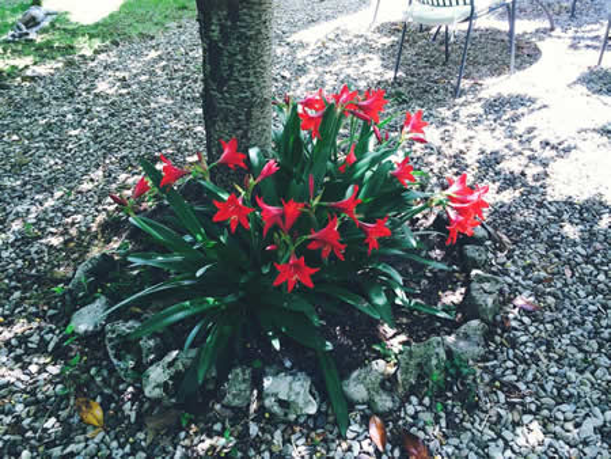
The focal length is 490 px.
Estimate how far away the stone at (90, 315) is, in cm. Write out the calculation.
Edges: (69, 327), (107, 305)
Actual size ≈ 20.5 cm
Size in pixels = √((107 - 69)² + (327 - 305)²) = 44 px
Distance from the camera = focal length · actual size / size in pixels = 490 · 20.5 / 44 = 228.3 cm
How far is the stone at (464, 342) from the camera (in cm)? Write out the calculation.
Edges: (442, 337), (485, 337)
Actual size ≈ 19.5 cm
Size in pixels = 485 - 442 = 43 px
Distance from the camera = focal length · actual size / size in pixels = 490 · 19.5 / 43 = 222.2 cm
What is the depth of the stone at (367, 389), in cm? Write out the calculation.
Edges: (346, 396), (398, 397)
Actual size ≈ 21.1 cm
Size in pixels = √((398 - 346)² + (397 - 396)²) = 52 px
Distance from the camera = focal length · actual size / size in pixels = 490 · 21.1 / 52 = 198.8 cm
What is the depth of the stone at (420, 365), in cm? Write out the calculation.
Edges: (442, 338), (399, 395)
Actual size ≈ 30.6 cm
Size in pixels = √((442 - 399)² + (395 - 338)²) = 71 px
Distance from the camera = focal length · actual size / size in pixels = 490 · 30.6 / 71 = 211.2 cm
